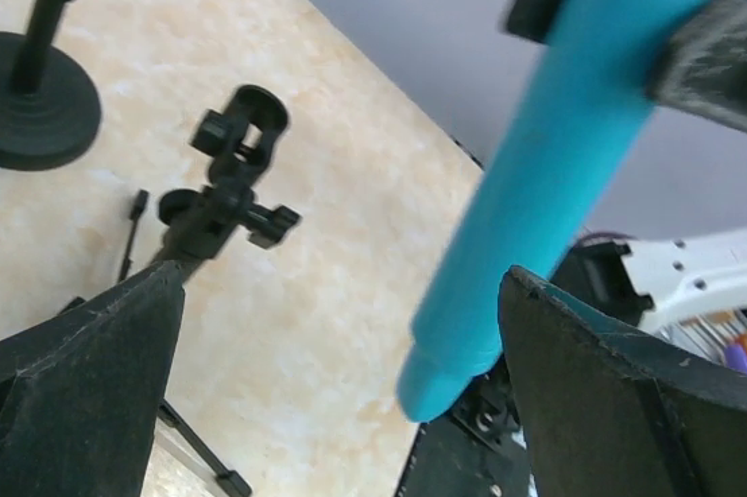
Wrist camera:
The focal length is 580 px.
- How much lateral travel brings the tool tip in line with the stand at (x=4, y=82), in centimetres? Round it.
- left 22cm
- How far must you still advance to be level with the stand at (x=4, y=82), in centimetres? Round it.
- around 23cm
